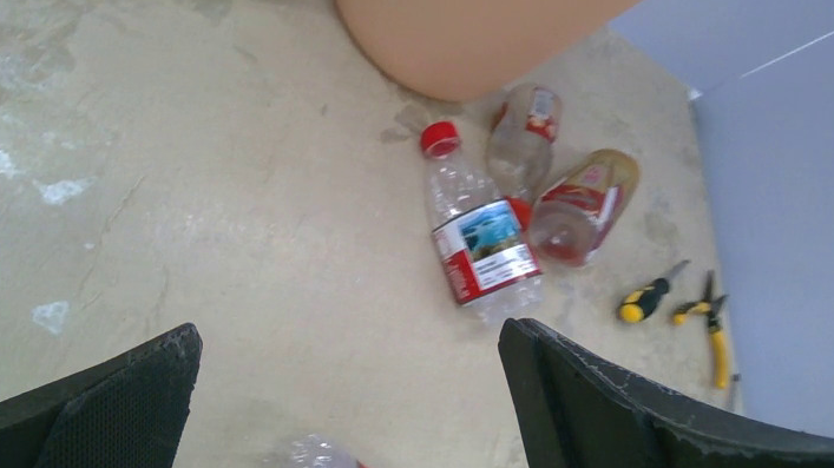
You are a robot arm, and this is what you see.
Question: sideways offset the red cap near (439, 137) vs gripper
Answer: Just about 2 in right.

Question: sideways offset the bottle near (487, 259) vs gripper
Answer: Just about 3 in right.

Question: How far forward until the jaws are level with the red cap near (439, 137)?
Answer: 11 in or so.

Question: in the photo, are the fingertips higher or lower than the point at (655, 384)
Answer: In the photo, the fingertips appear higher than the point at (655, 384).

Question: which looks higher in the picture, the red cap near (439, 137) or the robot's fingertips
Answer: In the picture, the red cap near (439, 137) appears higher than the robot's fingertips.

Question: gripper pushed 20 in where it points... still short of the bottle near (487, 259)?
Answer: No

